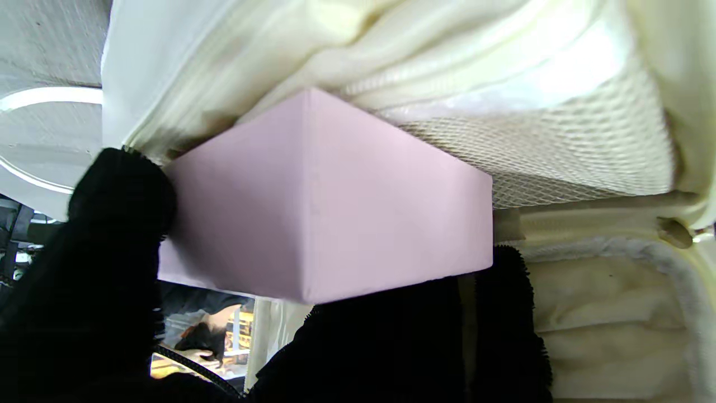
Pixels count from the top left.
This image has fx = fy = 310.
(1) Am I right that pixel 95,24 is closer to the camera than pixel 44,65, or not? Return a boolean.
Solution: True
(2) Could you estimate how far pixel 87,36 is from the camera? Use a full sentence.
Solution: Along the camera's viewing axis, pixel 87,36 is 0.157 m out.
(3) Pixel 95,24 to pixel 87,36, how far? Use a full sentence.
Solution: Pixel 95,24 and pixel 87,36 sit about 0.011 m from each other.
